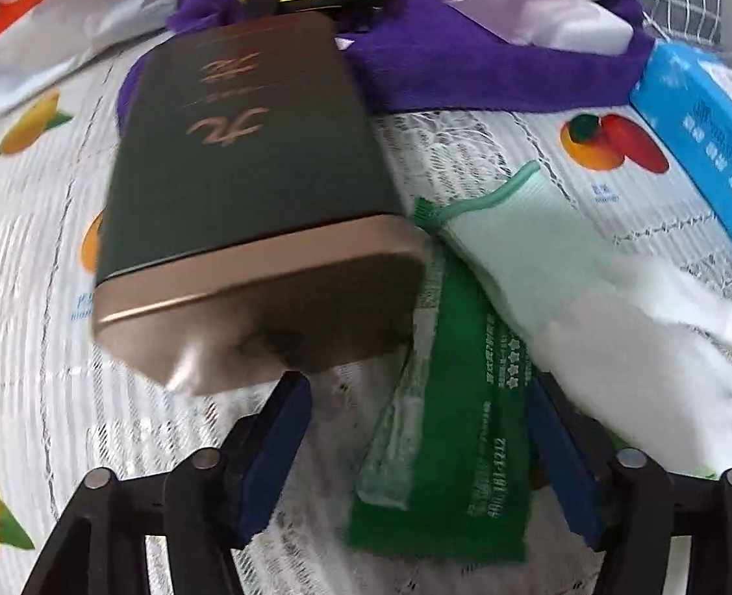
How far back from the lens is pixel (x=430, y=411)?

119 mm

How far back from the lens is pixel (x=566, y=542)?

102 mm

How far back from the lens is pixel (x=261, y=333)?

95 mm

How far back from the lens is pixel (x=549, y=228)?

144 mm

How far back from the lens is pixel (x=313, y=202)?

83 mm

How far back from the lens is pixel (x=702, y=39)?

294 mm

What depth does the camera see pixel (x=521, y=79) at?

177 mm

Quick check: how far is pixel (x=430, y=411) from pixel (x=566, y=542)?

66 mm

